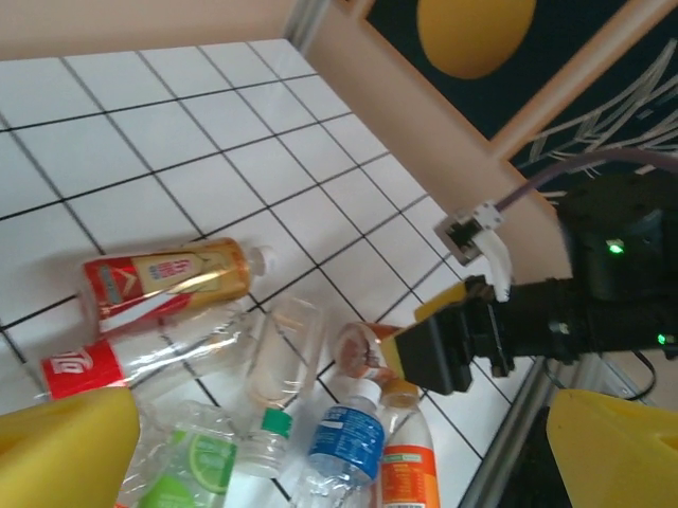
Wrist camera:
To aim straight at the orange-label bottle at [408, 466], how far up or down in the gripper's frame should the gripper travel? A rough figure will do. Down 0.26 m.
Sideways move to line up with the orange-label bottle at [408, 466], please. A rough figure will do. Right 0.06 m.
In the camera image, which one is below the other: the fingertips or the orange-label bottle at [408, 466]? The orange-label bottle at [408, 466].
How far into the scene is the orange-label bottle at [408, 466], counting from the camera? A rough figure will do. About 0.38 m.
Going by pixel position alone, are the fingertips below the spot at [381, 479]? No.
